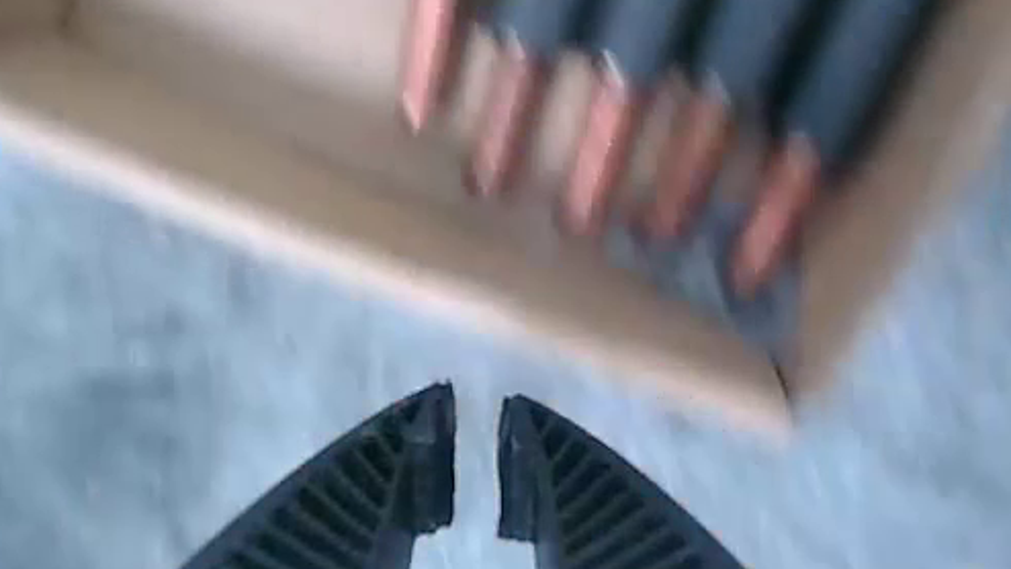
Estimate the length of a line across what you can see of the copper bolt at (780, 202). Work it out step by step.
Real size ≈ 3.4 cm
Edges: (738, 292), (809, 143)
Size in the image = sqrt((809 - 738)^2 + (292 - 143)^2) = 165 px
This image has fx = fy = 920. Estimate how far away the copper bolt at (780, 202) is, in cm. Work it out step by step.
Depth = focal length * real size / size in the image = 920 * 3.4 / 165 = 19.0 cm
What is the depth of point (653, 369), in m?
0.170
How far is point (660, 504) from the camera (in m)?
0.107
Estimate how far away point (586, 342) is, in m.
0.170
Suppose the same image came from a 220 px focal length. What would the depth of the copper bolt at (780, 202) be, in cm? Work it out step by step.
Depth = focal length * real size / size in the image = 220 * 3.4 / 165 = 4.5 cm
